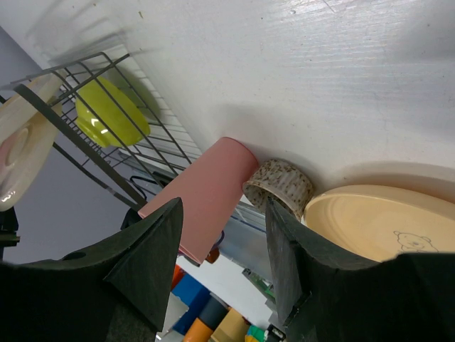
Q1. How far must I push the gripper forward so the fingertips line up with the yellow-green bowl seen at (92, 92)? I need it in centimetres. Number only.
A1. 21.2

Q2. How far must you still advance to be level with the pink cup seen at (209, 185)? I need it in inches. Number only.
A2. 3.6

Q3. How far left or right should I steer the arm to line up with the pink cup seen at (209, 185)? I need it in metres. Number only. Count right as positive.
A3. -0.020

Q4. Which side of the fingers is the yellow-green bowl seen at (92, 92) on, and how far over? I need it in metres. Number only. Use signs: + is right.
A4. -0.172

